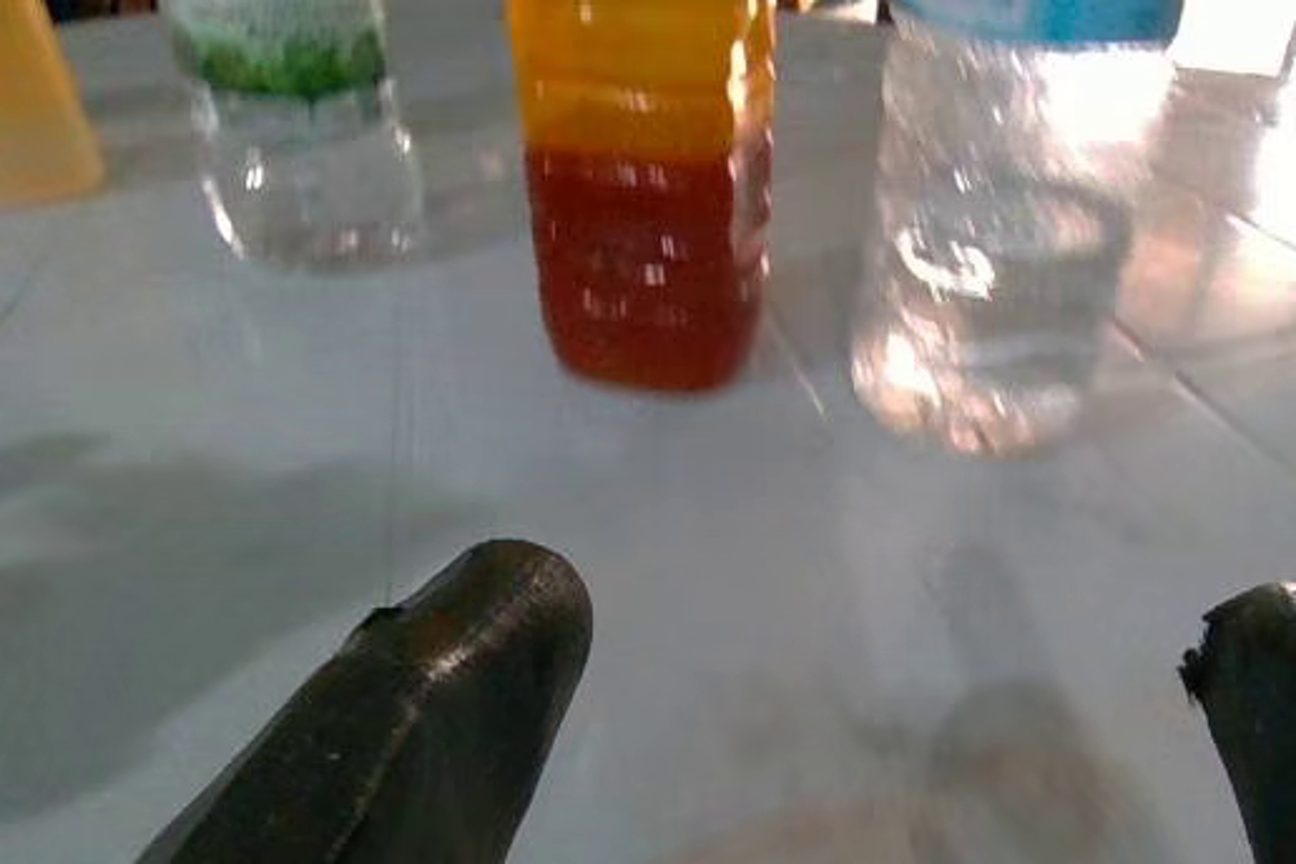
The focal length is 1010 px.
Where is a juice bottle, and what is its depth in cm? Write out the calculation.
Pixel: (649, 192)
Opposite edges: (528, 185), (769, 185)
Size in the image = 769 - 528 = 241 px
True size ~ 5.7 cm
Distance = focal length * true size / size in the image = 1010 * 5.7 / 241 = 23.9 cm
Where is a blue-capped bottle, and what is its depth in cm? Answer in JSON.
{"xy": [1008, 219], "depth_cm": 21.4}
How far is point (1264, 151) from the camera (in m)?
0.466
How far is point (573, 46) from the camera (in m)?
0.214
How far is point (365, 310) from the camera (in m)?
0.287
